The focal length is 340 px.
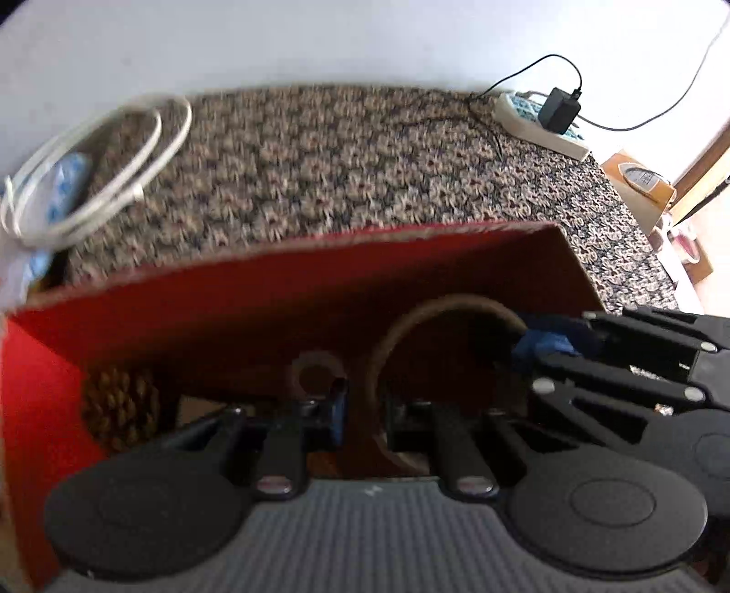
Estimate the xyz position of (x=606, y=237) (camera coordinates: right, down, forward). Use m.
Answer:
(0.327, -0.093, 0.398)

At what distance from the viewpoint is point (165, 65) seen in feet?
1.00

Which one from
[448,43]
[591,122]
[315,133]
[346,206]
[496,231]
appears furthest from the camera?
[591,122]

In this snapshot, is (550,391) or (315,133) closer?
(550,391)

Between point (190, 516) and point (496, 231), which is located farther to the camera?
point (496, 231)

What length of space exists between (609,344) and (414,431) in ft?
0.35

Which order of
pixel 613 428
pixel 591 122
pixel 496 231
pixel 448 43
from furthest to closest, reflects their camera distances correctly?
1. pixel 591 122
2. pixel 448 43
3. pixel 496 231
4. pixel 613 428

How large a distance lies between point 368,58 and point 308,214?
29.8 cm

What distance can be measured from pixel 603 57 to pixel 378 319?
719 mm

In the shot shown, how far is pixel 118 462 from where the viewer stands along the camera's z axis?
0.06 m

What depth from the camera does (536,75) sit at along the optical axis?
0.47 m

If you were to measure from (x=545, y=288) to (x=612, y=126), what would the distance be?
0.79 meters

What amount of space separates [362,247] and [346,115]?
0.33 m

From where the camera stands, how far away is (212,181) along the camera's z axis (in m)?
0.30

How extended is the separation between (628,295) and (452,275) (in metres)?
0.33

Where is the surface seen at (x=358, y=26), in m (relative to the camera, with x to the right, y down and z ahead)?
(-0.025, -0.381, 0.354)

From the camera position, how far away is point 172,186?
286mm

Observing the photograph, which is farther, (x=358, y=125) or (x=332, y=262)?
(x=358, y=125)

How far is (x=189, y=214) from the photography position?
276mm

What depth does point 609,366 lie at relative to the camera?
0.10 m

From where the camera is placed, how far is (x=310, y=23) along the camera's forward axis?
1.086ft

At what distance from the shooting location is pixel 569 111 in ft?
1.28

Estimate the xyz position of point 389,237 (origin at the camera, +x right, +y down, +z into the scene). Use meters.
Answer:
(0.005, -0.028, 0.144)
